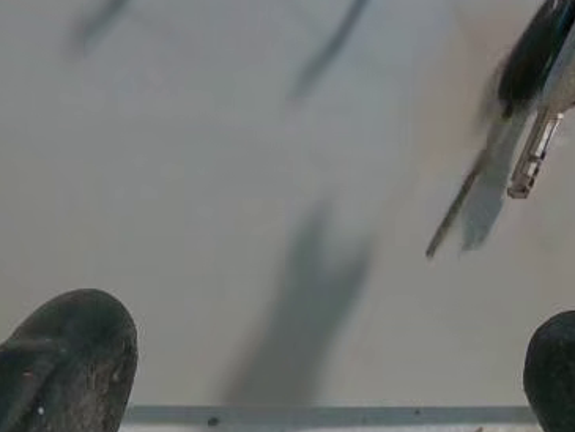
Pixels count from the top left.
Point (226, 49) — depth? Point (226, 49) appears at a camera distance of 7.5 in.
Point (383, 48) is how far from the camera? Measured from the camera, point (383, 48) is 8.0 in away.
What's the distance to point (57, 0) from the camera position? In this image, the depth of point (57, 0) is roughly 6.9 in.
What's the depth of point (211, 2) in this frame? Seen from the camera, point (211, 2) lies at a depth of 7.3 in.
